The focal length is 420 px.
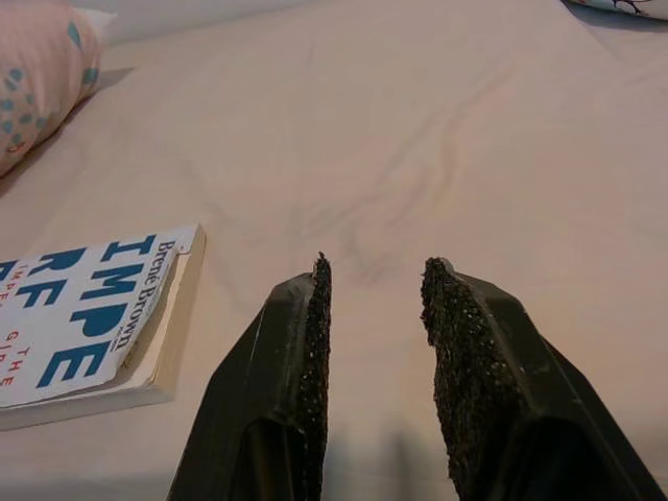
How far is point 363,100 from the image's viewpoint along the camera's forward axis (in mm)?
455

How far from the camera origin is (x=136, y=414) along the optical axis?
22.6 centimetres

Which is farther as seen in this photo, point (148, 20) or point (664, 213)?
point (148, 20)

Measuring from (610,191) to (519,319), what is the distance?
258 millimetres

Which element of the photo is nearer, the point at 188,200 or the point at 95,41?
the point at 188,200

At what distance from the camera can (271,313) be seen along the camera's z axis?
77mm

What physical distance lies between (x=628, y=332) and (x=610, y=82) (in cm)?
27.4

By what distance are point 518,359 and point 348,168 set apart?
0.306 metres

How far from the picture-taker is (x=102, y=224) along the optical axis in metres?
0.362

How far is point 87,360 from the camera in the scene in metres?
0.245

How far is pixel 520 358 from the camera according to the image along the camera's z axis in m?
0.065

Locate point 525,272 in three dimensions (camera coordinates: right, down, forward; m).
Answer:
(0.111, 0.015, 0.244)

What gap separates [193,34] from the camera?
819mm

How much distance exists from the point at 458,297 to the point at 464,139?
304 millimetres

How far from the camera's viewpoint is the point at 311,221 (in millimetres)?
315

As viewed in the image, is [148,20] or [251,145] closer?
[251,145]

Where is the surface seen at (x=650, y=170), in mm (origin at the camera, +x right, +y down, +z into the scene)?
(213, -50, 282)
